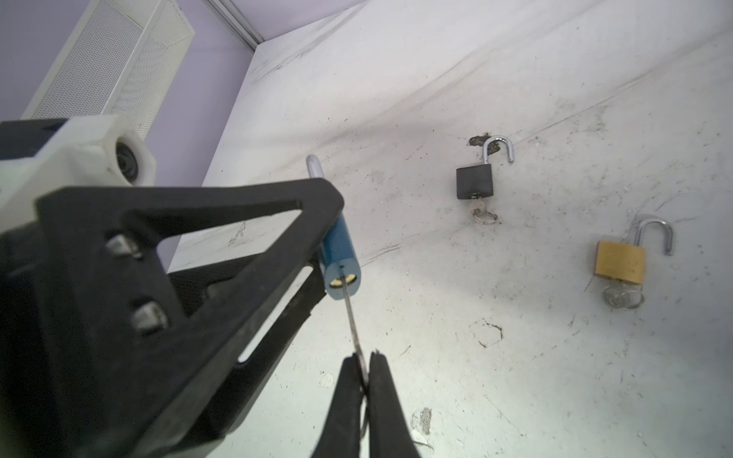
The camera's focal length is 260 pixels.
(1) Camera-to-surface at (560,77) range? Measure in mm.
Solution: 246
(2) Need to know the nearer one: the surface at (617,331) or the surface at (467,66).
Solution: surface at (617,331)
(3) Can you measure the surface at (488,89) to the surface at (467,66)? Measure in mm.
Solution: 44
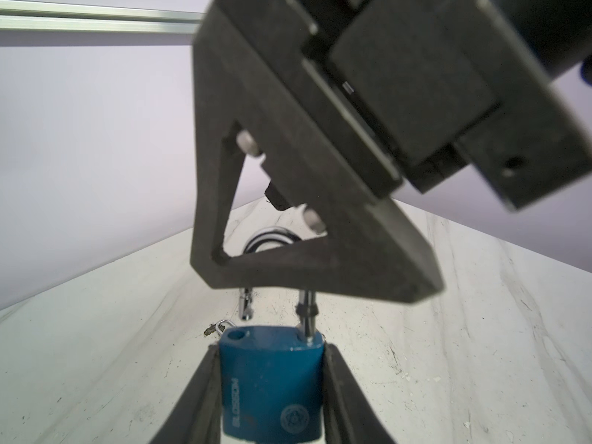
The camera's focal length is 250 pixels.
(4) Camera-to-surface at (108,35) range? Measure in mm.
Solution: 374
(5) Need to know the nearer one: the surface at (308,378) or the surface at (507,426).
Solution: surface at (308,378)
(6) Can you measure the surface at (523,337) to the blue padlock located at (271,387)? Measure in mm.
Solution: 471
